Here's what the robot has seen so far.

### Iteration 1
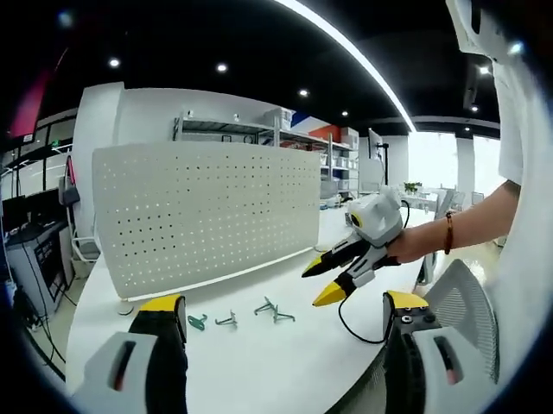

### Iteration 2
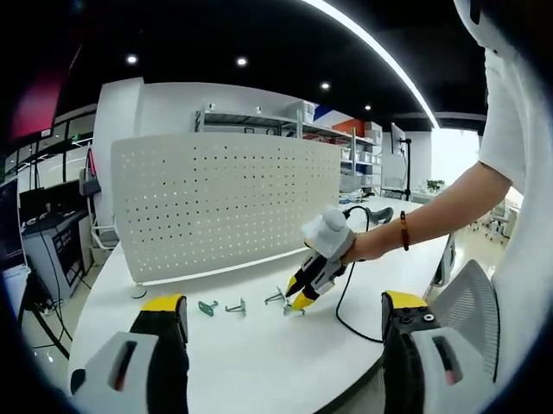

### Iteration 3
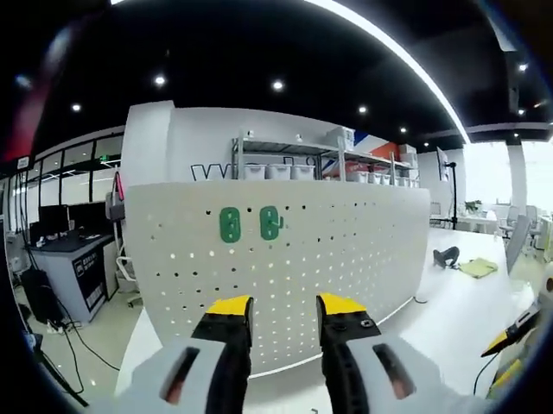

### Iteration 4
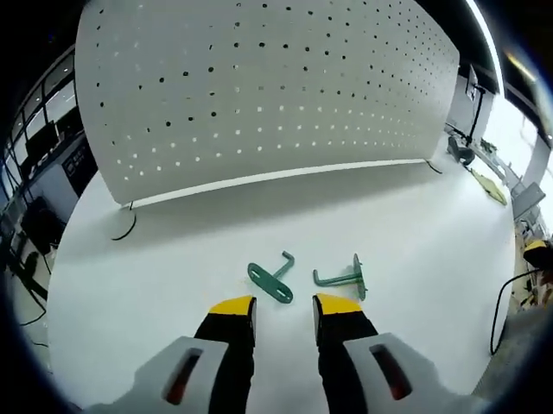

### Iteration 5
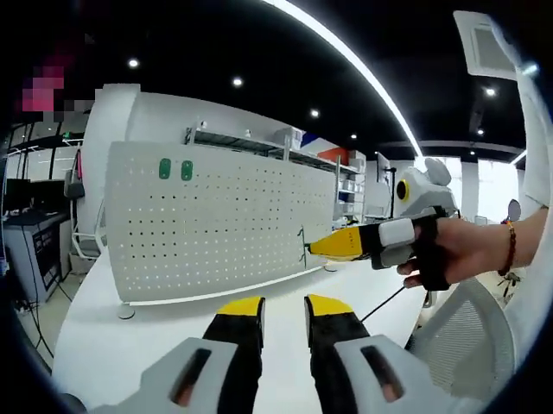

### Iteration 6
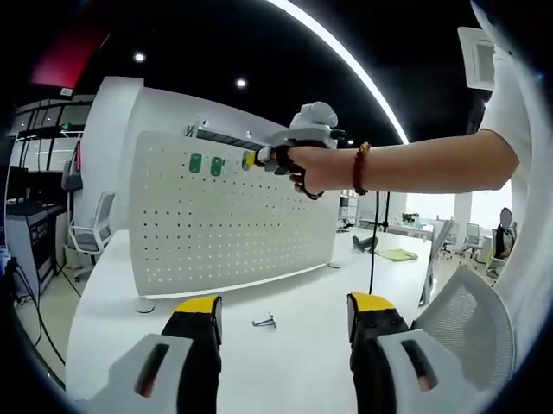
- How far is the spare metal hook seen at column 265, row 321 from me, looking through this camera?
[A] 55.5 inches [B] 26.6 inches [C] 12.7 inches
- C
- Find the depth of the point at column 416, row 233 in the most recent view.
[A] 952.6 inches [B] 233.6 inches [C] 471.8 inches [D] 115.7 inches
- D
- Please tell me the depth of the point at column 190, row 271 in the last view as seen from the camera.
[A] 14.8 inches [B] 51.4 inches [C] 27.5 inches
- A
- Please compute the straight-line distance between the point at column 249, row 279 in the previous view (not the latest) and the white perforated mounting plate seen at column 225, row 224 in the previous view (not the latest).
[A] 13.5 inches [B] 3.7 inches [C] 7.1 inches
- C
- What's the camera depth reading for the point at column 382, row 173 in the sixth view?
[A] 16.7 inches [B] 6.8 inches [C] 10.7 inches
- B
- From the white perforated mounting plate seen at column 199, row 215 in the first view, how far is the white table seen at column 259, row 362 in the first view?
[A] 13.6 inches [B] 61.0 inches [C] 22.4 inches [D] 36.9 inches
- A
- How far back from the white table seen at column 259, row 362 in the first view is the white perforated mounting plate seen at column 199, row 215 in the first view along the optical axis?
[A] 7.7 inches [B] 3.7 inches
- A
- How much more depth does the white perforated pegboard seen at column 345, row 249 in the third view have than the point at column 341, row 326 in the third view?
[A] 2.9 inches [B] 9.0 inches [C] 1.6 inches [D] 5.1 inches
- B
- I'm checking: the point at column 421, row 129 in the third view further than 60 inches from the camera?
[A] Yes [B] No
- A
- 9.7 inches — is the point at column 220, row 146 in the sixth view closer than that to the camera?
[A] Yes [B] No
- B
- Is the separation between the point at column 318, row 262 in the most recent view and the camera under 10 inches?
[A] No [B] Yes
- A
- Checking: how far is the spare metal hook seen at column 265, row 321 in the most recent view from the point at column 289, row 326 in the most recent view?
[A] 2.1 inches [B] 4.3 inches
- A
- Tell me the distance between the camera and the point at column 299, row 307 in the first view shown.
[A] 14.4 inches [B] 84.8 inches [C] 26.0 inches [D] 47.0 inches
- A
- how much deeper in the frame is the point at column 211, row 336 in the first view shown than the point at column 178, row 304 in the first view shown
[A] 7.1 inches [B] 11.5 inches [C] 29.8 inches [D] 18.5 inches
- A
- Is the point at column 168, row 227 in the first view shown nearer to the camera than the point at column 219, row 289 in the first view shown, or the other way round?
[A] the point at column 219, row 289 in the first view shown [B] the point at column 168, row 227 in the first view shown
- B
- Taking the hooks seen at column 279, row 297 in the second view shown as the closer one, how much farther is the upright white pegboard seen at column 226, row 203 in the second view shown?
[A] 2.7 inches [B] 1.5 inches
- A
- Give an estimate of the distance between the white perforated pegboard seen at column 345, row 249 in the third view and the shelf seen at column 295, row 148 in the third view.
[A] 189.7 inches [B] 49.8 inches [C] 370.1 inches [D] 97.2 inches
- D
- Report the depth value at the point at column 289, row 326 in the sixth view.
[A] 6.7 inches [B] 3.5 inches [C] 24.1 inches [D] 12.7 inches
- D
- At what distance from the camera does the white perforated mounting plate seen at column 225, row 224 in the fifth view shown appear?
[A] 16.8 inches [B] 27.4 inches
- A
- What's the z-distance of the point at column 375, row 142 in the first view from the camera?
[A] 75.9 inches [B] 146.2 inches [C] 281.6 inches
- A
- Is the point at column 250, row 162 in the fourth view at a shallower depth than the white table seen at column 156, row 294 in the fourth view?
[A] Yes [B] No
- B
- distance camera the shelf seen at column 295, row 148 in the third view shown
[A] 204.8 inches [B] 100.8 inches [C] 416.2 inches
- B
